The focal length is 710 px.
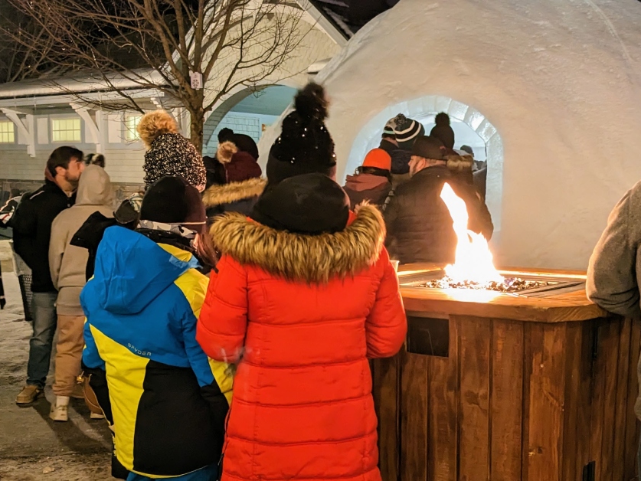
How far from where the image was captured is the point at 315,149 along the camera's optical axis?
314cm

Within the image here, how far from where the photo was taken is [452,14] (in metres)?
6.61

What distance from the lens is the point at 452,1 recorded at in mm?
6745

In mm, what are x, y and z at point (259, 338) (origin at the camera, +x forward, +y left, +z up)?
(2569, 222, -353)

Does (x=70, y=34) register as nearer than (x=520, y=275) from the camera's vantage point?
No

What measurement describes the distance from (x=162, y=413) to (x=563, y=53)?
4834 mm

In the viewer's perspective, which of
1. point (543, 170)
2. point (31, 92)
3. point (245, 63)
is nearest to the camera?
point (543, 170)

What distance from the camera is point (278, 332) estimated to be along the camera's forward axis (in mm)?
2549

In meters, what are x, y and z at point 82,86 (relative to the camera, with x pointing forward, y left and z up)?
(15.00, 5.02, 3.26)

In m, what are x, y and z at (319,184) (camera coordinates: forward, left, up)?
(2.53, 0.00, 0.20)

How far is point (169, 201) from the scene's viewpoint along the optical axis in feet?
9.27

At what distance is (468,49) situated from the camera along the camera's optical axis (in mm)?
6237

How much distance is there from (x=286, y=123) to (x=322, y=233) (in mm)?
877

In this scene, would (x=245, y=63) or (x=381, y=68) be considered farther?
(x=245, y=63)

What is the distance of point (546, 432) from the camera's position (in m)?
3.07

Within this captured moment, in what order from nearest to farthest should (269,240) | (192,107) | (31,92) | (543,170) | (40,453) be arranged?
(269,240)
(40,453)
(543,170)
(192,107)
(31,92)

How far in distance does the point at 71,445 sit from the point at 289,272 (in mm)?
2793

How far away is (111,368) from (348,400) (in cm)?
97

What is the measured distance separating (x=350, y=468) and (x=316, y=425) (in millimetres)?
214

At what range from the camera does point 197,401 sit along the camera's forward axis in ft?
9.19

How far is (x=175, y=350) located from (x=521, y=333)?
1465 millimetres

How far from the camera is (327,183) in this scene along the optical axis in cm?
254
